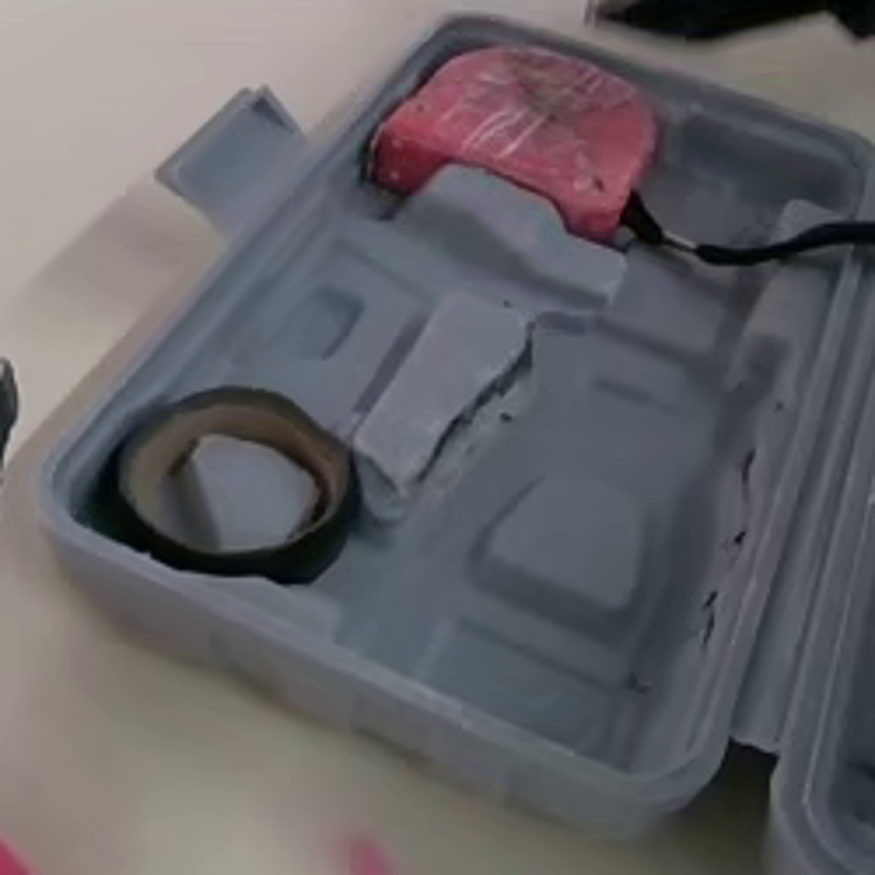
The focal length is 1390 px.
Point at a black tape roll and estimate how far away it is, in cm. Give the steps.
Location: (236, 411)
Edges: (113, 470), (356, 495)
Span in the image = sqrt((356 - 113)^2 + (495 - 470)^2) = 244 px
Actual span: about 4.1 cm
Depth = focal length * actual span / span in the image = 1390 * 4.1 / 244 = 23.4 cm
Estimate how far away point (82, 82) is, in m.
0.34
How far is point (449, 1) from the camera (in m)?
0.40
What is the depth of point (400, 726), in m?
0.21
